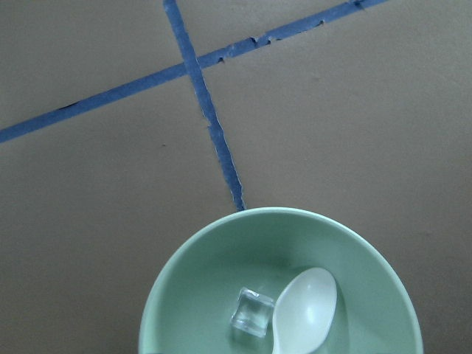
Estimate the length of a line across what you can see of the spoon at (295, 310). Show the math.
Real span ≈ 3.6 cm
Edges: (273, 310), (334, 310)
Apparent span = 334 - 273 = 61 px
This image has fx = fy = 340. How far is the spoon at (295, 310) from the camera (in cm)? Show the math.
Depth = focal length · real span / apparent span = 340 · 3.6 / 61 = 20.1 cm
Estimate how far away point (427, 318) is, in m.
0.21
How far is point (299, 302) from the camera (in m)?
0.21
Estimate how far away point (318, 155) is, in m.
0.23
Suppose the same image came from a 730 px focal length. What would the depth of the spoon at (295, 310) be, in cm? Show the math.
Depth = focal length · real span / apparent span = 730 · 3.6 / 61 = 43.1 cm
